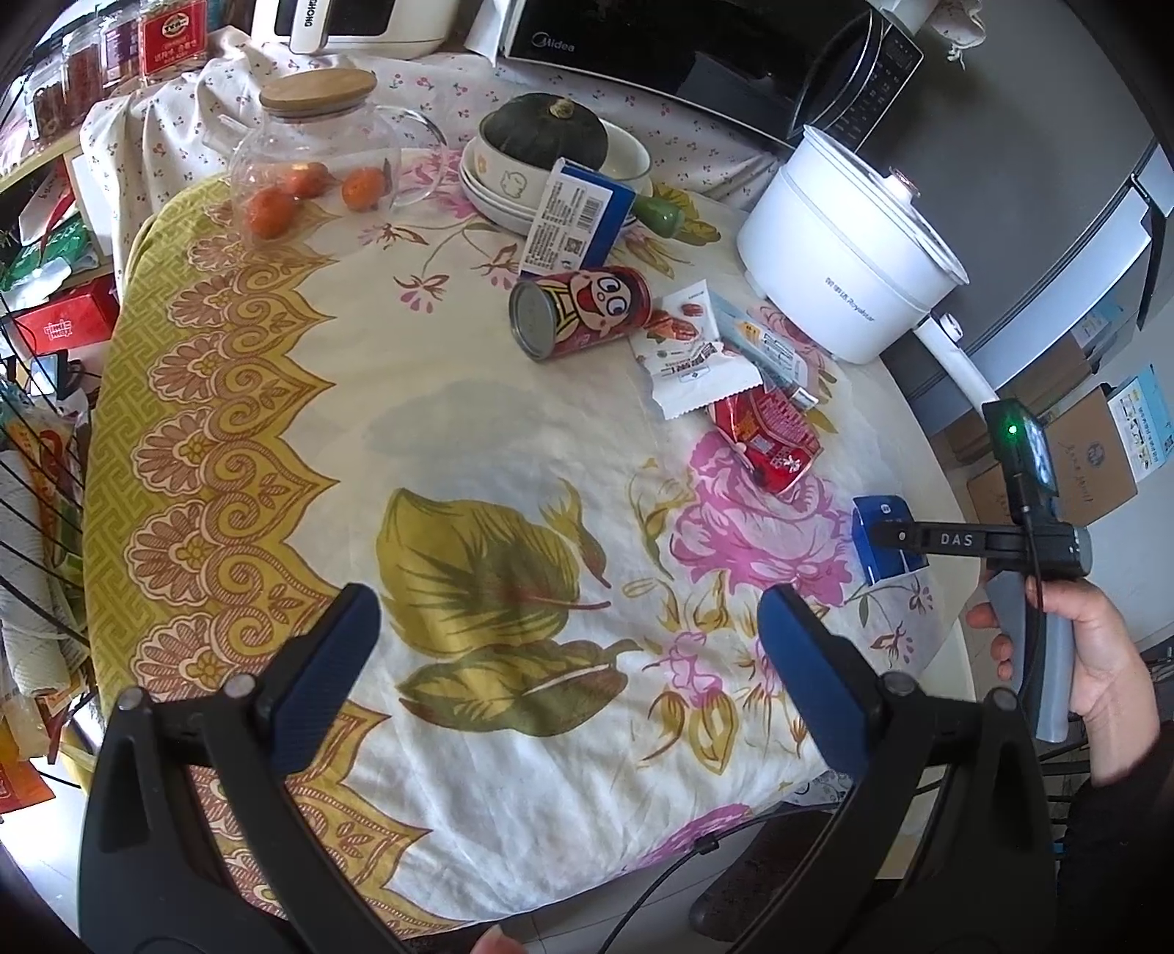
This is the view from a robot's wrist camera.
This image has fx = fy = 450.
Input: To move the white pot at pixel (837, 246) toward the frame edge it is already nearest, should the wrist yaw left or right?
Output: Left
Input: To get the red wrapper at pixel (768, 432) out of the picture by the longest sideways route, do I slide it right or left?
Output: Left
